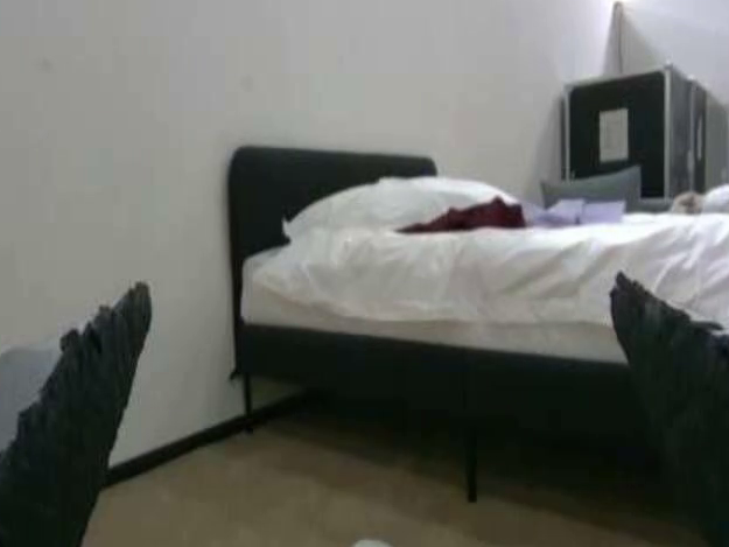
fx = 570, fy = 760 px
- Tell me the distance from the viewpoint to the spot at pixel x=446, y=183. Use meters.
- 2.32 meters.
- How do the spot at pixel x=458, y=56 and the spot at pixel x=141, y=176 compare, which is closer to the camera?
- The spot at pixel x=141, y=176.
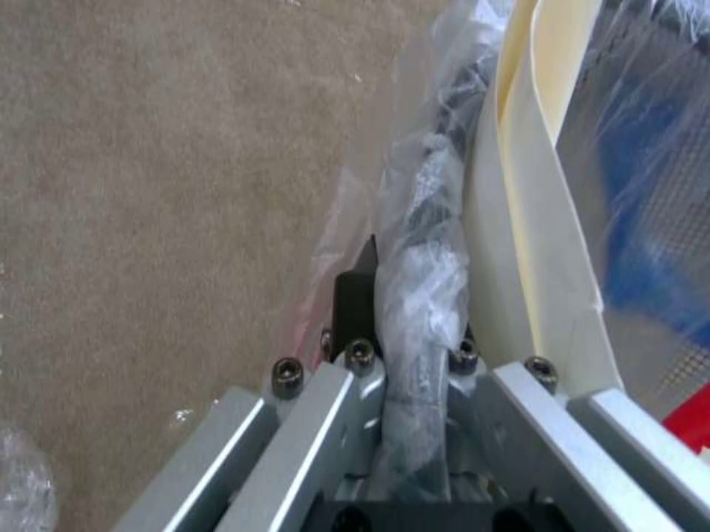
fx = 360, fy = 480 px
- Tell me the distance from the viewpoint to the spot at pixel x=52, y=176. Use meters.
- 0.42 meters.
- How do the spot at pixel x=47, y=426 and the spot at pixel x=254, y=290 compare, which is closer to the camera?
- The spot at pixel x=47, y=426.
